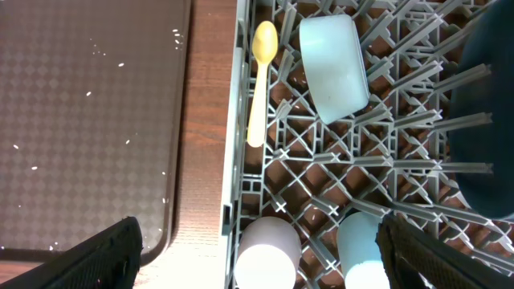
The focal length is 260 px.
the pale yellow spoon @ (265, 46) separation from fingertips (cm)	28.3
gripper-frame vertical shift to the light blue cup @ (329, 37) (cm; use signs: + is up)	6.0
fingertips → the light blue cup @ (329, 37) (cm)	21.5
